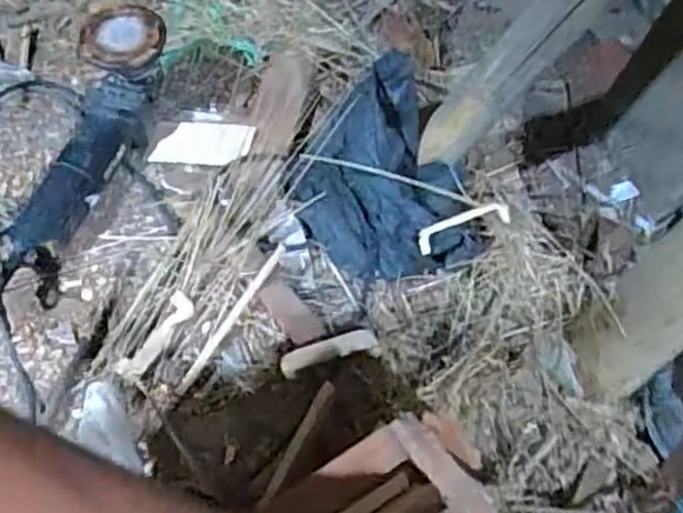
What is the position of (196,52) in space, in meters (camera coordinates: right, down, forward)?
(-0.182, -0.255, 0.912)

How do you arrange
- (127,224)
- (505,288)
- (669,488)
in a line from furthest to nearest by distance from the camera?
1. (127,224)
2. (505,288)
3. (669,488)

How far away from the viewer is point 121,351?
28.14 inches

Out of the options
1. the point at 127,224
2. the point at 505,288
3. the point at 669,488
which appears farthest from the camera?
the point at 127,224

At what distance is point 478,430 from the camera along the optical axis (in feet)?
2.18

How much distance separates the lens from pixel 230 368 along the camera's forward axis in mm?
705

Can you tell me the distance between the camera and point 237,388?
69.6 cm

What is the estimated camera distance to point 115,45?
76.7 cm

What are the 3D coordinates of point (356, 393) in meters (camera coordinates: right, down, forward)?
(0.014, 0.131, 0.697)

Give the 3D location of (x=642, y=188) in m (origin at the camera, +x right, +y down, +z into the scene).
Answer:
(0.353, -0.079, 0.856)

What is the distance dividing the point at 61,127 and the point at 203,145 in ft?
0.55

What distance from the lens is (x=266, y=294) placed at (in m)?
0.74

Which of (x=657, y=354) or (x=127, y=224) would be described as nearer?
(x=657, y=354)

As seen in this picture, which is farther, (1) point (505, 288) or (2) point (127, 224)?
(2) point (127, 224)

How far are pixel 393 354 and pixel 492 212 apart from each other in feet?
0.59

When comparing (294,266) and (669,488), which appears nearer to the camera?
(669,488)

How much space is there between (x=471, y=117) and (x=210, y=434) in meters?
0.40

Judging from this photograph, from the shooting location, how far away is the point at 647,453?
69.6 centimetres

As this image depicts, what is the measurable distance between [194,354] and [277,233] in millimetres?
155

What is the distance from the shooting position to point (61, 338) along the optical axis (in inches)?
28.80

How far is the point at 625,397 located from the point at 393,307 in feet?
0.78

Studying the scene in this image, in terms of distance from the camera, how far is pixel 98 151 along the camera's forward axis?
2.587 feet

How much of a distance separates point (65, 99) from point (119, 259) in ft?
0.79
